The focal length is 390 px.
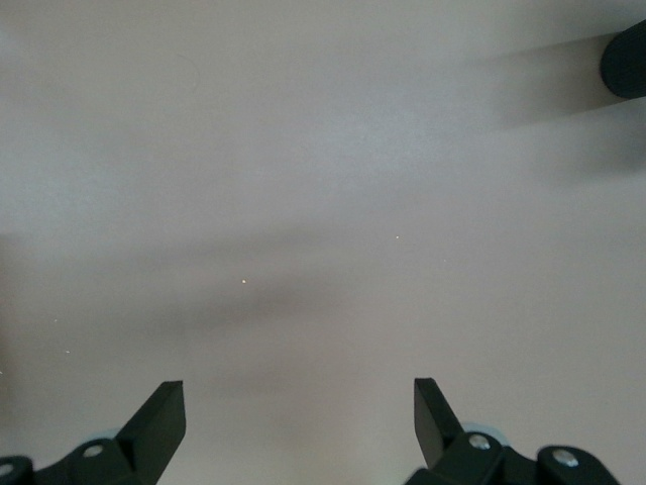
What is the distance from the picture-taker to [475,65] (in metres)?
0.549

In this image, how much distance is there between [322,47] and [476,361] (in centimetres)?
53.1

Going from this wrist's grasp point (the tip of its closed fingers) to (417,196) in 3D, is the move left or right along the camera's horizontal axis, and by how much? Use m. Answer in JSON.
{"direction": "right", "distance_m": 0.147}

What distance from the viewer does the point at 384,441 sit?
648 mm

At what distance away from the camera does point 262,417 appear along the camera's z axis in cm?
64.4

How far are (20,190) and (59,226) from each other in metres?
0.076

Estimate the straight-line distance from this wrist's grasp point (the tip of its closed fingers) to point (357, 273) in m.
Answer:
0.442

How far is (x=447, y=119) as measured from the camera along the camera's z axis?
56.2cm

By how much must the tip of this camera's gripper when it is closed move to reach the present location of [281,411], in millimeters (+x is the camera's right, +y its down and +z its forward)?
(-62, 216, 478)

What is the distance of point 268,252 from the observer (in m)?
0.598

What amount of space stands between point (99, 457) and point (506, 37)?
0.641 metres

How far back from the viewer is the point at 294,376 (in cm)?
63.1

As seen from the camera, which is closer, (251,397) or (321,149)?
(321,149)

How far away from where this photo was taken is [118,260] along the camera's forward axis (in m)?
0.603

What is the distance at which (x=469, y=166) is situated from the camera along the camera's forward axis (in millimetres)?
573

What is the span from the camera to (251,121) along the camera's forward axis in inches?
22.30

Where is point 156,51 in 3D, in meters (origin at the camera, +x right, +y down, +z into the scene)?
(-0.240, -0.275, 0.551)

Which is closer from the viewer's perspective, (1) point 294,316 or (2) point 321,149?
(2) point 321,149

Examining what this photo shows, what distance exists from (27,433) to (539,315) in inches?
33.99

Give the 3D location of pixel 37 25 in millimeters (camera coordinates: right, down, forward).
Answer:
(-406, -308, 547)

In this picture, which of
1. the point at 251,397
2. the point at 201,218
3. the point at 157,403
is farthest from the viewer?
the point at 251,397

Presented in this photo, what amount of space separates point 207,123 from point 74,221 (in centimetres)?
25.7

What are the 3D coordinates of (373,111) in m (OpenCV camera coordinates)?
(0.070, -0.191, 0.562)

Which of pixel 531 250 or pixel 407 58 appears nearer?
pixel 407 58

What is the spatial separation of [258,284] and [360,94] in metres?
0.320

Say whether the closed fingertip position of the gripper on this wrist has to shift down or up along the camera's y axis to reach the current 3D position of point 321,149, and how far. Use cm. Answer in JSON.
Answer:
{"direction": "up", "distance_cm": 19.9}

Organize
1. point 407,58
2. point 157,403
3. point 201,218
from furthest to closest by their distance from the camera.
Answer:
point 201,218 > point 407,58 > point 157,403
